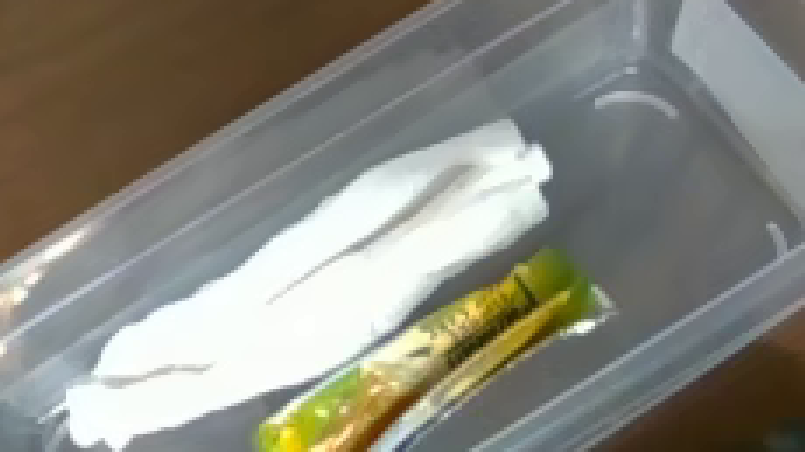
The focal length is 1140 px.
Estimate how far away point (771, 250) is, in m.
0.413
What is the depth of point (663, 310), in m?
0.414
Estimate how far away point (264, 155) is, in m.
0.393
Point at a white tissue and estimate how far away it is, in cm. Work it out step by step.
Position in the image: (435, 208)
Edge pixels: (84, 443), (537, 150)
Size in the image = sqrt((537 - 84)**2 + (443 - 150)**2) = 539 px
Physical size ~ 19.7 cm
Distance = focal length * physical size / size in the image = 1140 * 19.7 / 539 = 41.7 cm
